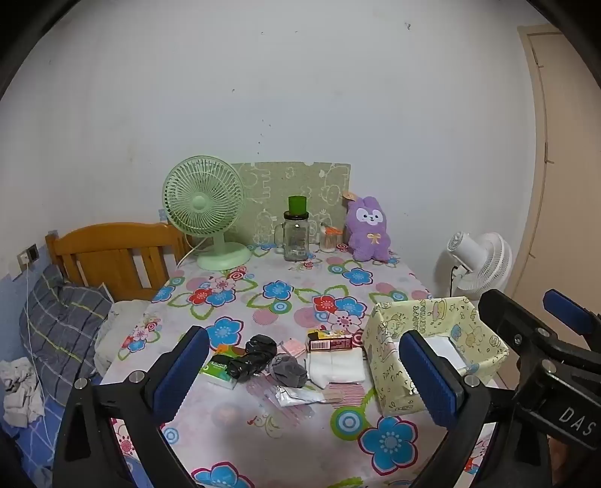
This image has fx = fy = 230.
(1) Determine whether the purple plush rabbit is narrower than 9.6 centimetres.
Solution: nope
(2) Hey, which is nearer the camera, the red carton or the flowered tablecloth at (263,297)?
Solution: red carton
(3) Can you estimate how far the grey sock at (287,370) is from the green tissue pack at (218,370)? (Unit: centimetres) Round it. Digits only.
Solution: 11
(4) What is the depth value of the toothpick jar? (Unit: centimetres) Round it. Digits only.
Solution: 73
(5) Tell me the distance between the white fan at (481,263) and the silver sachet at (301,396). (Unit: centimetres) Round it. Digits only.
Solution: 81
